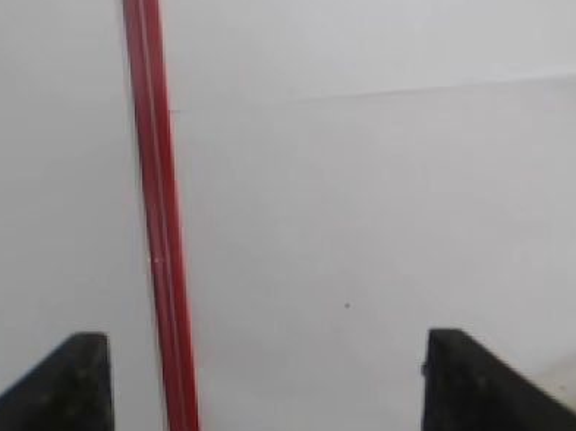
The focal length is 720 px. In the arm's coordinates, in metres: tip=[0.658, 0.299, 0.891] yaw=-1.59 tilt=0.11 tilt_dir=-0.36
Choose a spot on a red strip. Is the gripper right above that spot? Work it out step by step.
Red strip: pixel (172, 342)
Spot straight below the gripper: (250, 211)
Gap right in the picture ~ -0.026 m
Gap up in the picture ~ -0.046 m
Picture right, in the arm's axes = (cos(yaw), sin(yaw)) = (cos(-1.59), sin(-1.59)) = (-0.019, -1.000)
Picture up, in the arm's axes = (-sin(yaw), cos(yaw)) = (1.000, -0.019)
Move = gap right * picture right + gap up * picture up = -0.026 * (-0.019, -1.000) + (-0.046) * (1.000, -0.019) = (-0.046, 0.027) m
Target = tip + move = (0.658, 0.299) + (-0.046, 0.027) = (0.612, 0.326) m
Length of the move = sqrt((-0.046)**2 + 0.027**2) = 0.053 m
Lined up (within 0.02 m)? 0.053 >= 0.02, so no
